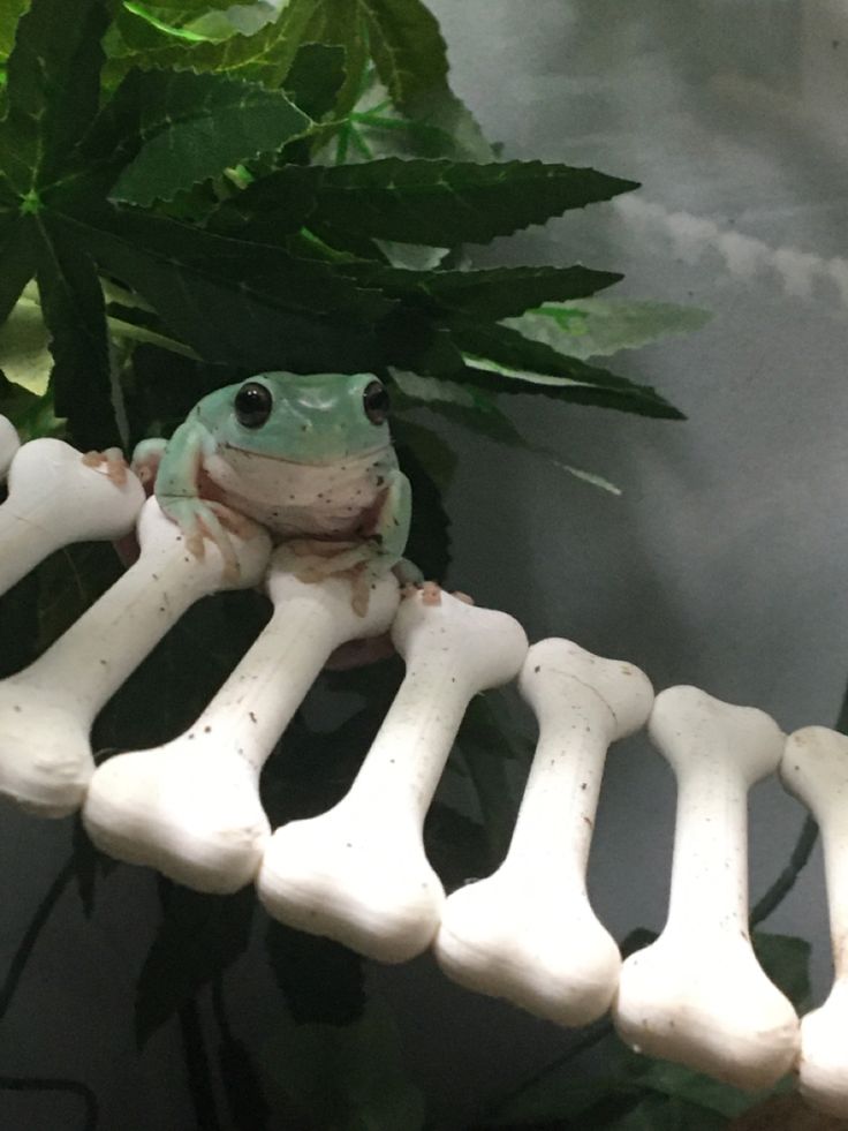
Input: How far off is the white plastic bone at (711, 905) from whoever took this picture?
Options: 259 mm | 1004 mm | 510 mm
Output: 259 mm
Input: Judging by depth only, is the spot at (199, 21) nearer to the viewer than the spot at (484, 631)?
Options: Yes | No
Output: No
Input: What is the Euclidean distance between the dark green leaf at (448, 196) and the frog at (288, 473)?
Options: 19 mm | 36 mm | 68 mm
Output: 68 mm
Input: How far is the spot at (379, 472) to the spot at (62, 688)?
Options: 54 mm | 82 mm
Output: 82 mm
Input: Estimate how far from the lens the dark green leaf at (448, 196) is.
Options: 321 mm | 207 mm
Output: 321 mm
Input: How far does the camera sit from the frog at (288, 473)?
Options: 303 mm | 762 mm | 480 mm | 1209 mm
Output: 303 mm
Input: Give the depth of the spot at (379, 472) relative to the camera.
Options: 636 mm | 313 mm
Output: 313 mm
